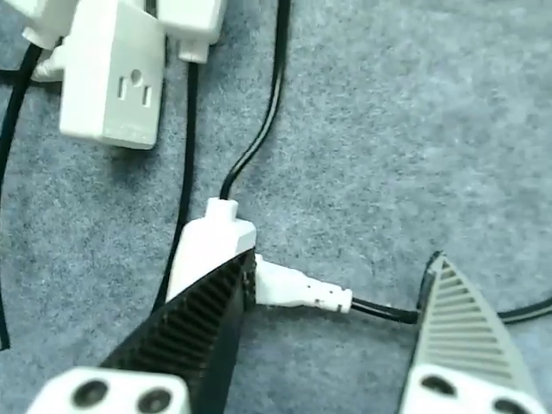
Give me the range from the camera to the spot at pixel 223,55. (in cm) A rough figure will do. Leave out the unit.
14
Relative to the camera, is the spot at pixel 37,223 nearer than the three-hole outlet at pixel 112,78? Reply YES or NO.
NO
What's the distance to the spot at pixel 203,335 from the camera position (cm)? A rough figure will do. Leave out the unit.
9
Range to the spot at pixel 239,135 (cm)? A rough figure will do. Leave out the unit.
14
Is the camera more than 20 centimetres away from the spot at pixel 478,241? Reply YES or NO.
NO
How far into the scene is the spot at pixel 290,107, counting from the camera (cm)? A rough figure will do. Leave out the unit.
14
